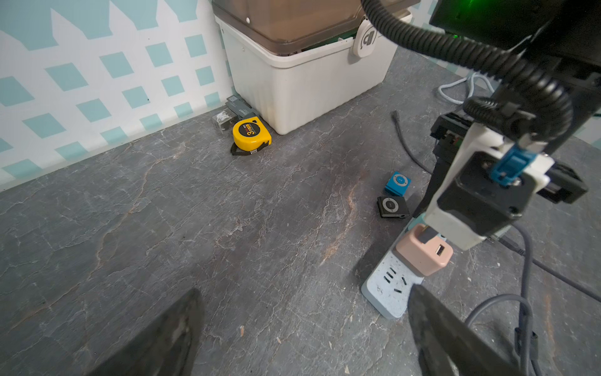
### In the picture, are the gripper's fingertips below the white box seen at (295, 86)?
Yes.

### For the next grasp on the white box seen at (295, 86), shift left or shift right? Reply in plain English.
The white box? left.

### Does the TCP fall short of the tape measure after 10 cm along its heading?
yes

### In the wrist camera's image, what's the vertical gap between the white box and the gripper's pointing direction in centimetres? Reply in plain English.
Just 6.6 cm up.

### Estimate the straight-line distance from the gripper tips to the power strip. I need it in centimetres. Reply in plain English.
approx 17.6 cm

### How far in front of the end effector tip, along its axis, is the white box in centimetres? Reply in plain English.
27.2 cm more.

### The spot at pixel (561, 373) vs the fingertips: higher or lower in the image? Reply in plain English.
The spot at pixel (561, 373) is lower in the image.

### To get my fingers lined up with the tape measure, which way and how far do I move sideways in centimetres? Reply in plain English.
Maybe 8.5 cm to the left.

